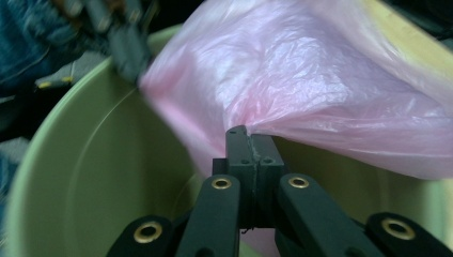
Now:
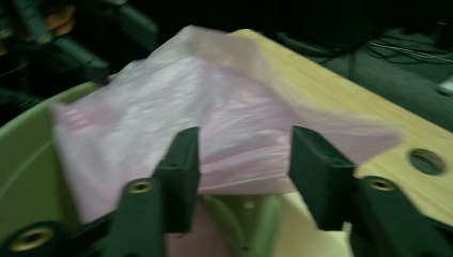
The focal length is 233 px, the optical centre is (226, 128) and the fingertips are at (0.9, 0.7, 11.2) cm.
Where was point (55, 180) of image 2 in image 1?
[136, 124]
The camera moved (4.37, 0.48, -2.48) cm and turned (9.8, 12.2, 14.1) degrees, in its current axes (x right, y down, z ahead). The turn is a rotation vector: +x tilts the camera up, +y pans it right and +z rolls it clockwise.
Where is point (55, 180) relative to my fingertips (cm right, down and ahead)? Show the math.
Same point in image 1: (136, 124)
Lens distortion: small, but the parallax is too slight for a reliable depth
Estimated depth ~ 21.3 cm
Right of the camera ~ -15.8 cm
Down from the camera ~ 4.8 cm
From the fingertips = (right, down, depth) - fingertips = (-15.8, 4.8, 21.3) - (0.9, 0.7, 11.2) = (-16.7, 4.1, 10.1) cm
Between the fingers? no
